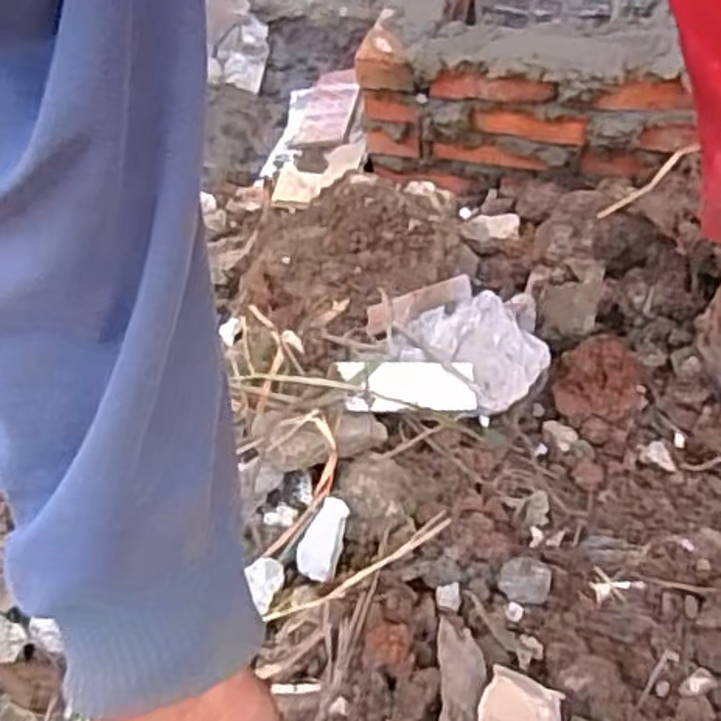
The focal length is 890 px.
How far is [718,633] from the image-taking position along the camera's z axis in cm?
52.7

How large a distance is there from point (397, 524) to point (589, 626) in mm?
155

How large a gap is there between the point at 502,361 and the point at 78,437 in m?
0.545

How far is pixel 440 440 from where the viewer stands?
73.9cm

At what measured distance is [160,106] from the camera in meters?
0.242

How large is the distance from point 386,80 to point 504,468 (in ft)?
1.881

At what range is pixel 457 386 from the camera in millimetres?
761

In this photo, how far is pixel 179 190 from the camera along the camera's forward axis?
0.257 m

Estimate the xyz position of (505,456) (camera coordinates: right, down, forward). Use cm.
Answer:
(12.7, 8.2, 76.9)

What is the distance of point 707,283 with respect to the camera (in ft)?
2.998

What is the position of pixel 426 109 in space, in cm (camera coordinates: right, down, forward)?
(8.6, -32.2, 112.0)

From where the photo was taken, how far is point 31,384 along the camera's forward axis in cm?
28.3

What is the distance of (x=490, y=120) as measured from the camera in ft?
3.633

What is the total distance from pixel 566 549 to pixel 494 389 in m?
0.159

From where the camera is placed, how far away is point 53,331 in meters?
0.271

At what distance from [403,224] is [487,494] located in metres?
0.363

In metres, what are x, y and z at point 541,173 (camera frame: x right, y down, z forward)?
(0.243, -0.251, 1.168)
